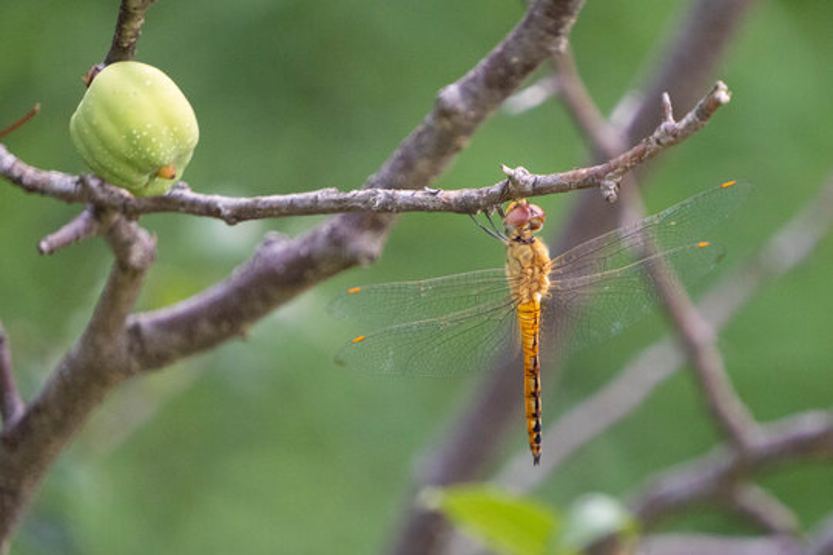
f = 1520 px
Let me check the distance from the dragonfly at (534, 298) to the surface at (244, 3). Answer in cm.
15.0 centimetres.

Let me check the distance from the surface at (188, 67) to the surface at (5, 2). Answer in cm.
4.8 centimetres.

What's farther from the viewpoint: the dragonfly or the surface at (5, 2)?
The surface at (5, 2).

